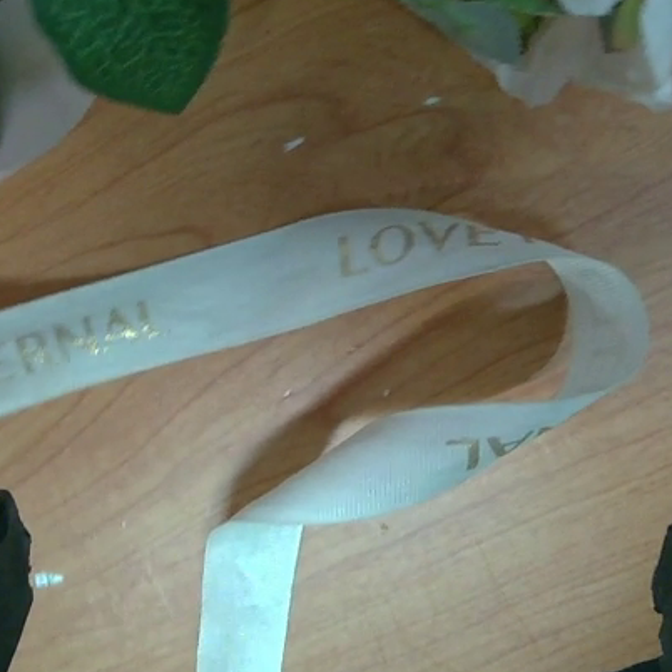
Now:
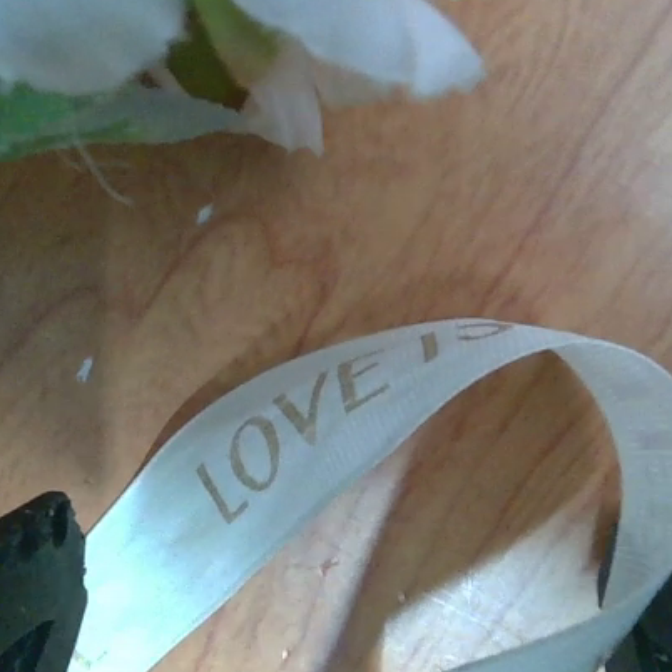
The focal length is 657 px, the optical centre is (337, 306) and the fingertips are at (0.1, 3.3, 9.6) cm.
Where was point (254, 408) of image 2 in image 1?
[402, 221]
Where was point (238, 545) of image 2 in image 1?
[339, 293]
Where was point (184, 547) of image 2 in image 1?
[293, 282]
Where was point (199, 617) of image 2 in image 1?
[258, 335]
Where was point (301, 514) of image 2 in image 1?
[399, 288]
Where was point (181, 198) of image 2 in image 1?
[425, 83]
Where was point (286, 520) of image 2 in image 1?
[386, 289]
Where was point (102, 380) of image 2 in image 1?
[300, 156]
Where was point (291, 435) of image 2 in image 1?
[425, 242]
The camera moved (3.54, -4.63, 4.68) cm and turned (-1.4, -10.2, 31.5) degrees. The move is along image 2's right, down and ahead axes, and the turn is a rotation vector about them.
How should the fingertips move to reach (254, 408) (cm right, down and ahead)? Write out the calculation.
Match in image 1: (402, 221)
Lens distortion: small
With the camera's turn undone = (402, 221) rotated by (1.4, 10.2, -31.5) degrees = (457, 149)
Shift in y = 149 - 408 = -259 px
Pixels from centre = 149 - 306 = -157 px
Depth = (focal length · move down - pixels from centre · move ahead) / shift = (657 · (-4.63) - (-157) · 4.68) / (-259) = (-3041.91 - (-734.76)) / (-259) = -2307.15 / (-259) = 8.9 cm
Right of the camera = (x - centre x) · depth / focal length = (254 - 337) · 8.9 / 657 = -1.1 cm
Down from the camera = (y - centre y) · depth / focal length = (408 - 306) · 8.9 / 657 = 1.4 cm
From the fingertips = (right, down, depth) - fingertips = (-1.1, 1.4, 8.9) - (0.1, 3.3, 9.6) = (-1.2, -1.9, -0.7) cm
Would the fingertips close on that exact spot? no
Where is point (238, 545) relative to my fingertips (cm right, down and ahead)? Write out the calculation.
Match in image 1: (339, 293)
Lens distortion: small
With the camera's turn undone = (339, 293) rotated by (1.4, 10.2, -31.5) degrees = (440, 247)
Shift in y = 247 - 545 = -298 px
Pixels from centre = 247 - 306 = -59 px
Depth = (focal length · move down - pixels from centre · move ahead) / shift = (657 · (-4.63) - (-59) · 4.68) / (-298) = (-3041.91 - (-276.12)) / (-298) = -2765.79 / (-298) = 9.3 cm
Right of the camera = (x - centre x) · depth / focal length = (238 - 337) · 9.3 / 657 = -1.4 cm
Down from the camera = (y - centre y) · depth / focal length = (545 - 306) · 9.3 / 657 = 3.4 cm
From the fingertips = (right, down, depth) - fingertips = (-1.4, 3.4, 9.3) - (0.1, 3.3, 9.6) = (-1.5, 0.1, -0.3) cm
Would the fingertips close on that exact spot? yes
